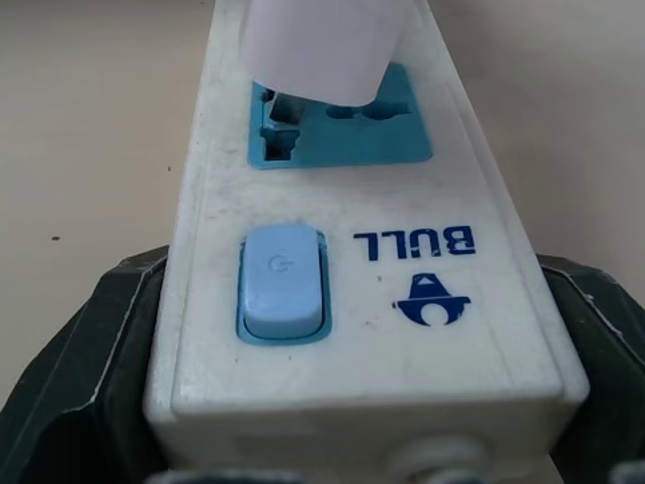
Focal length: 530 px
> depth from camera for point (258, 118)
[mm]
97 millimetres
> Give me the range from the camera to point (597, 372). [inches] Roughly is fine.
3 inches
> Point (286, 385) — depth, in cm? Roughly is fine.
6 centimetres
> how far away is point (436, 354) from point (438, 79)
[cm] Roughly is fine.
6 centimetres
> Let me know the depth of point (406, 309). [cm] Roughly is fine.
7 centimetres
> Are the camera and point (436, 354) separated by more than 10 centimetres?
No
